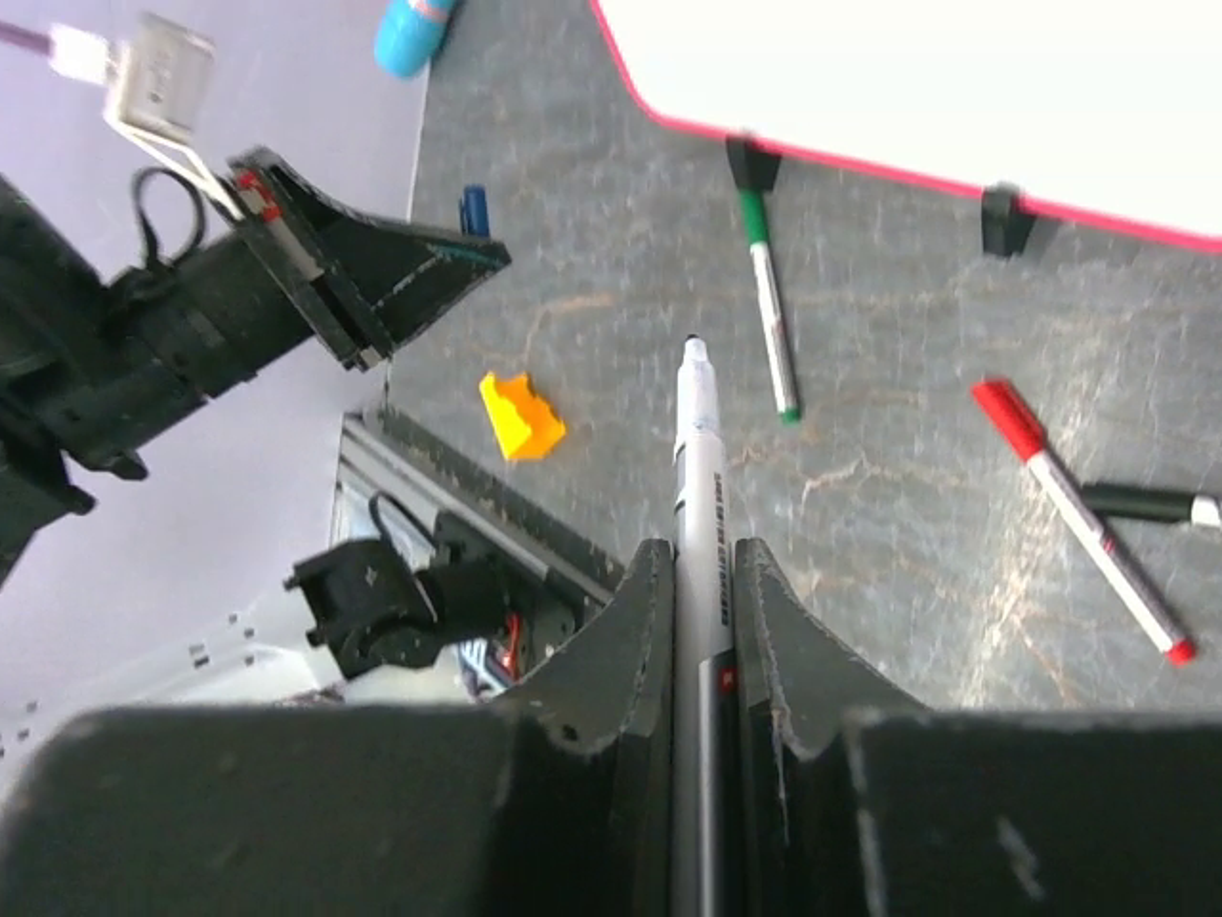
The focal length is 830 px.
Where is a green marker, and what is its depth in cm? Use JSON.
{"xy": [753, 205], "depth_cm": 45.6}
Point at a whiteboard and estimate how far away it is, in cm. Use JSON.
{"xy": [1117, 106], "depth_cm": 28.0}
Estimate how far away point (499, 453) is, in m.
0.65
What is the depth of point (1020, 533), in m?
0.37
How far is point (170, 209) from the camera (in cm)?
66.9
